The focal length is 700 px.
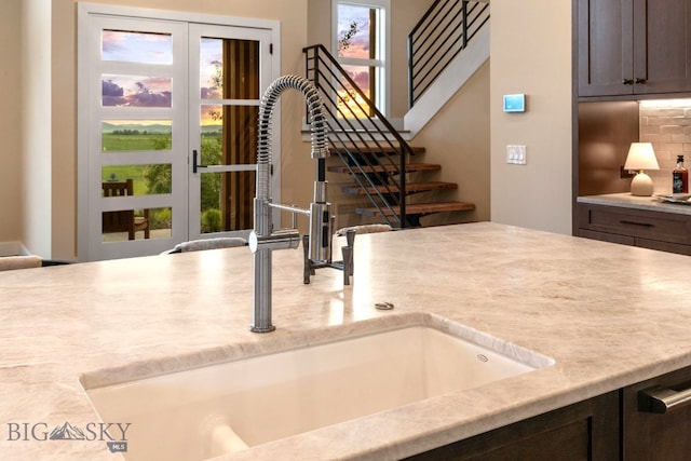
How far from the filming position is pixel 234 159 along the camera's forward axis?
670 centimetres

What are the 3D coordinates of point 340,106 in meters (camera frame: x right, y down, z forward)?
(-0.06, -1.51, 8.48)

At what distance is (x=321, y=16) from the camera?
8242mm

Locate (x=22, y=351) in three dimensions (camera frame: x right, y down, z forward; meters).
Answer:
(-0.57, 0.21, 1.24)

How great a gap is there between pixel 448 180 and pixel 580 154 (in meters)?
3.05

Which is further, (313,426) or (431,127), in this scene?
(431,127)

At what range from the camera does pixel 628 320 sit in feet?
4.65

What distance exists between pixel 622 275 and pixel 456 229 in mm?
914

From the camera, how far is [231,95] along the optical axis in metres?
6.61

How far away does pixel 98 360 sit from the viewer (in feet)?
3.92

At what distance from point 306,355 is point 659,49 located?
10.4 ft

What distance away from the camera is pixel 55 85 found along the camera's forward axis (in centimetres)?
570

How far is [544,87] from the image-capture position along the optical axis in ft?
14.8

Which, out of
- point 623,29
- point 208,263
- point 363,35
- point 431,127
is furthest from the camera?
point 363,35

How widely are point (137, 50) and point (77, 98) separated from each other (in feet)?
2.26

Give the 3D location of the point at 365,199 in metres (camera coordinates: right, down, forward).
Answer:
(0.21, -0.33, 7.45)

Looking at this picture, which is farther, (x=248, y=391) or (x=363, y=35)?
(x=363, y=35)

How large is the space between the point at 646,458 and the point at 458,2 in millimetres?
7353

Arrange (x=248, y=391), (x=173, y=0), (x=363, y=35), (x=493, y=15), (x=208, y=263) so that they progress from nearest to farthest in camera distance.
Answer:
1. (x=248, y=391)
2. (x=208, y=263)
3. (x=493, y=15)
4. (x=173, y=0)
5. (x=363, y=35)

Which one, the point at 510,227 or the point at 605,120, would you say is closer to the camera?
the point at 510,227

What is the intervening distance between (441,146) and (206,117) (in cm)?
241

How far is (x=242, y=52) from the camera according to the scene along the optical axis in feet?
21.7

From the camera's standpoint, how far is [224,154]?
662 cm
